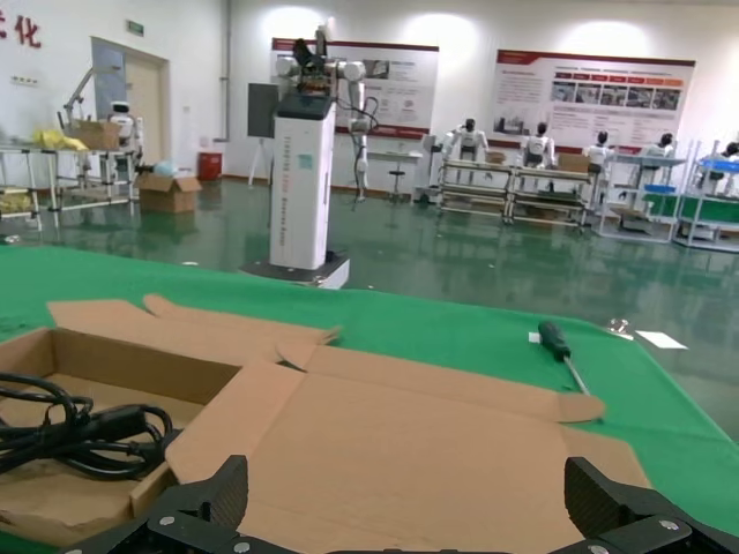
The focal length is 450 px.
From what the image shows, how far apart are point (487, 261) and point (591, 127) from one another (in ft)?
10.49

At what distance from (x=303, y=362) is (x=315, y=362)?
0.02 metres

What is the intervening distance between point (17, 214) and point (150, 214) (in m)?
1.18

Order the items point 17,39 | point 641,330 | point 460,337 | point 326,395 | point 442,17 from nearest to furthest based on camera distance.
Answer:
point 326,395, point 460,337, point 641,330, point 17,39, point 442,17

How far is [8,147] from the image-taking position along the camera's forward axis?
393.5 centimetres

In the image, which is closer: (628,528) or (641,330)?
(628,528)

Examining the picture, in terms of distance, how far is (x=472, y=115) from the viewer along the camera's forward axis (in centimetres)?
626.6

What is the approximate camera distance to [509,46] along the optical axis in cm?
596.3

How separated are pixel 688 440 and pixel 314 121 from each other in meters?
2.23

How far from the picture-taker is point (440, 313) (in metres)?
0.78

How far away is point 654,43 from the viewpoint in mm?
5638

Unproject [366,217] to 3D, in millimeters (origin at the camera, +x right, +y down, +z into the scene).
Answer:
(-66, -757, 5519)

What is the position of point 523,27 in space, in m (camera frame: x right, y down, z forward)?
(1.991, -3.322, 5.887)

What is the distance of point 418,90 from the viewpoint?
20.602ft

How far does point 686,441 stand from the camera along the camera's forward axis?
48.6cm

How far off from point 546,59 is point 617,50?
85.4 cm

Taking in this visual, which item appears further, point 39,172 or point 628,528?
point 39,172

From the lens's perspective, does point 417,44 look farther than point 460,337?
Yes

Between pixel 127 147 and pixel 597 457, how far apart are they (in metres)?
5.60

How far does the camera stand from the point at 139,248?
12.208 ft

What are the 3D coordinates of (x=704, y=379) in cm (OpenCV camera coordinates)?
(178.2, 53.2, 239.4)

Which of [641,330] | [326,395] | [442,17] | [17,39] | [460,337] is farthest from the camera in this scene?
[442,17]

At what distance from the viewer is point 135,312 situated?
636 millimetres
